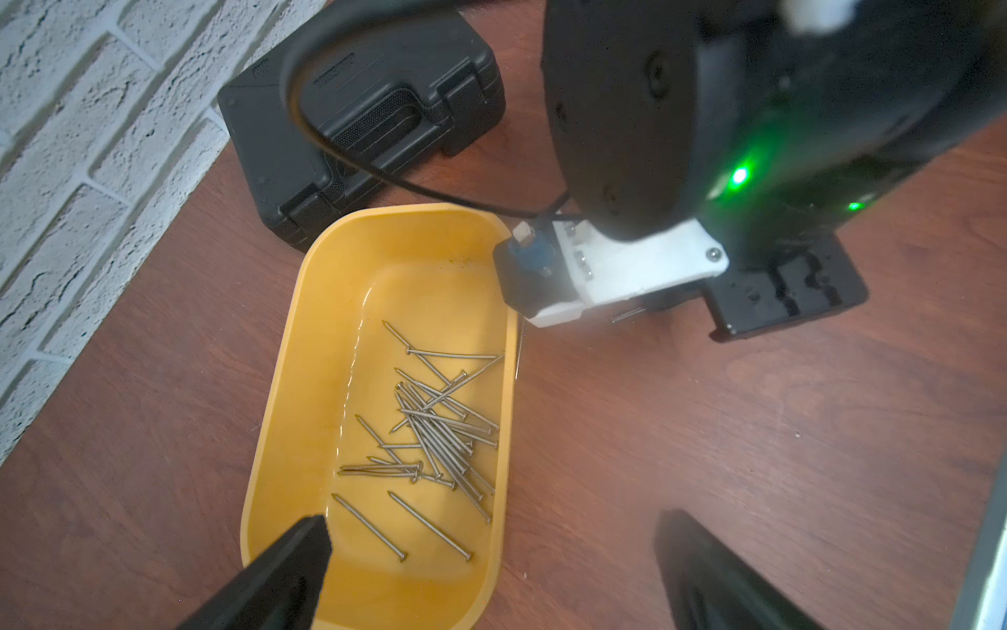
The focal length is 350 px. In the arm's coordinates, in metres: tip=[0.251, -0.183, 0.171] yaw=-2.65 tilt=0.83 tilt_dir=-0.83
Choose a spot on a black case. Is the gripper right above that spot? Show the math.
Black case: at (407, 93)
Spot straight below the gripper: (555, 480)
Gap right in the picture: about -0.100 m
Gap up in the picture: about 0.283 m
Picture right, in the arm's axes = (cos(yaw), sin(yaw)) = (cos(-2.65), sin(-2.65)) = (-0.882, -0.472)
Picture up, in the arm's axes = (-sin(yaw), cos(yaw)) = (0.472, -0.882)
Move = gap right * picture right + gap up * picture up = -0.100 * (-0.882, -0.472) + 0.283 * (0.472, -0.882) = (0.222, -0.202) m
Target = tip + move = (0.251, -0.183) + (0.222, -0.202) = (0.473, -0.385) m
Length of the move = sqrt(0.222^2 + (-0.202)^2) = 0.300 m
Lined up (within 0.02 m)? 0.300 >= 0.02, so no
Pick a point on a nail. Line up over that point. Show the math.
Nail: at (337, 497)
Spot straight below the gripper: (555, 480)
Gap right in the picture: about -0.169 m
Gap up in the picture: about -0.014 m
Picture right, in the arm's axes = (cos(yaw), sin(yaw)) = (cos(-2.65), sin(-2.65)) = (-0.882, -0.472)
Picture up, in the arm's axes = (-sin(yaw), cos(yaw)) = (0.472, -0.882)
Move = gap right * picture right + gap up * picture up = -0.169 * (-0.882, -0.472) + (-0.014) * (0.472, -0.882) = (0.142, 0.092) m
Target = tip + move = (0.251, -0.183) + (0.142, 0.092) = (0.393, -0.091) m
Length of the move = sqrt(0.142^2 + 0.092^2) = 0.169 m
Lined up already (within 0.02 m)? 0.169 >= 0.02, so no
